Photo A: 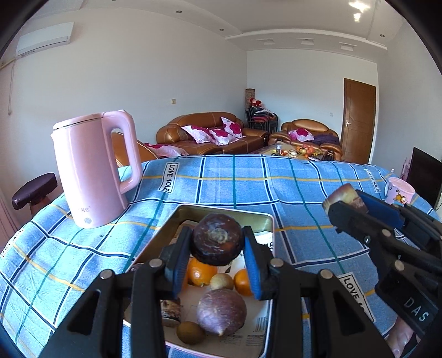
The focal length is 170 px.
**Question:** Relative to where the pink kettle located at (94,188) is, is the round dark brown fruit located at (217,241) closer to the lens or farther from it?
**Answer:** Closer.

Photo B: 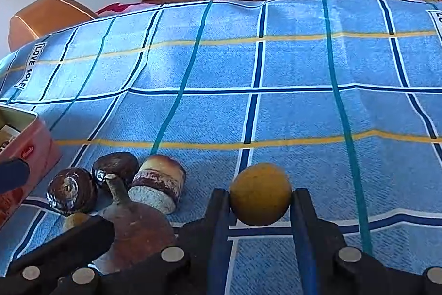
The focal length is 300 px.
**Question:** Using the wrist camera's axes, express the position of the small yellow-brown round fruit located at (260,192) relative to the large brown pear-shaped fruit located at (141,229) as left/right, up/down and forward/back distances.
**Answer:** Right 58 millimeters, up 26 millimeters, back 17 millimeters.

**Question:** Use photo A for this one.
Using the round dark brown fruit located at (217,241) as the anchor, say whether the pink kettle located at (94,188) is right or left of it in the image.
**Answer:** Left.

